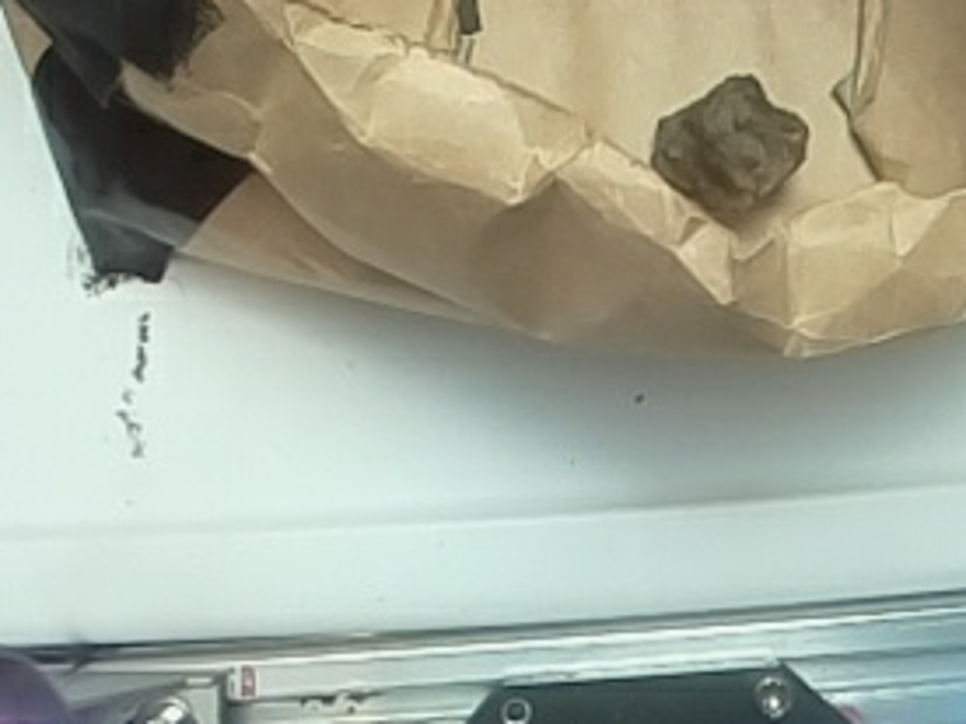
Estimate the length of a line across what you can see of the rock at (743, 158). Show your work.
Actual span ≈ 3.0 cm
Edges: (689, 105), (779, 194)
Span in the image = √((779 - 689)² + (194 - 105)²) = 127 px
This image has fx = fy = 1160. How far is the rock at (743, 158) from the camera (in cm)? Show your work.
Depth = focal length · actual span / span in the image = 1160 · 3.0 / 127 = 27.4 cm
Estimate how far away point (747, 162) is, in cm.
26.6
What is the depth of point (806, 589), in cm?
28.1
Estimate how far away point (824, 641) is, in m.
0.280
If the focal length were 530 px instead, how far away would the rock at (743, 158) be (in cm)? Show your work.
Depth = focal length · actual span / span in the image = 530 · 3.0 / 127 = 12.5 cm
